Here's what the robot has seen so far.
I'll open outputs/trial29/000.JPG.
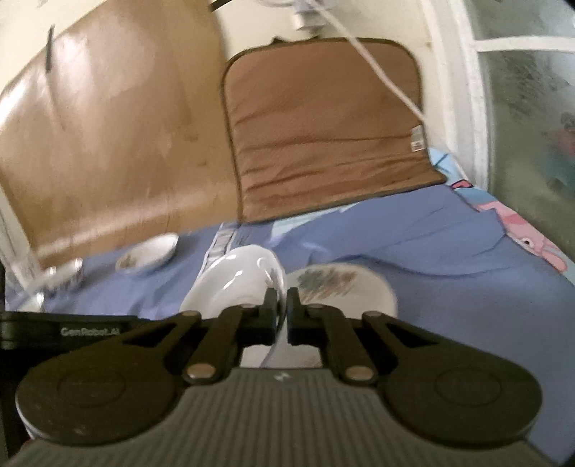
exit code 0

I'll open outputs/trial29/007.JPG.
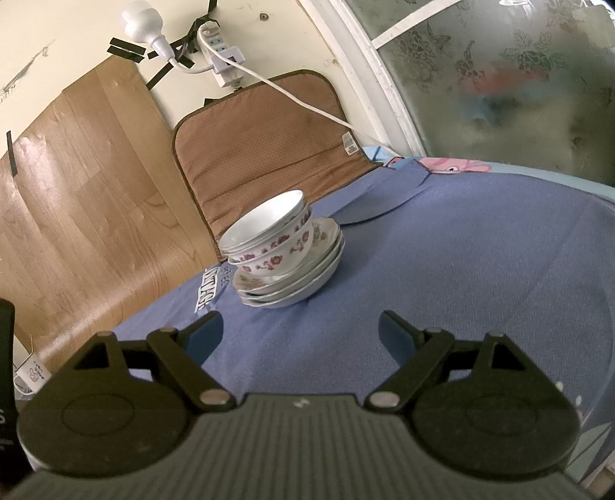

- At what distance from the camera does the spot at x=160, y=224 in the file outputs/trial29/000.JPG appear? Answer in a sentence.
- The depth at the spot at x=160, y=224 in the file outputs/trial29/000.JPG is 0.542 m.
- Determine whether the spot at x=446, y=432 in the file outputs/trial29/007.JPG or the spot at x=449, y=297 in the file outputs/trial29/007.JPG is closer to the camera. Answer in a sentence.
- Comparing the spot at x=446, y=432 in the file outputs/trial29/007.JPG and the spot at x=449, y=297 in the file outputs/trial29/007.JPG, the smaller distance from the camera belongs to the spot at x=446, y=432 in the file outputs/trial29/007.JPG.
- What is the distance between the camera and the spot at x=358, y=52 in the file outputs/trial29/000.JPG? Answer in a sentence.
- Seen from the camera, the spot at x=358, y=52 in the file outputs/trial29/000.JPG lies at a depth of 0.395 m.
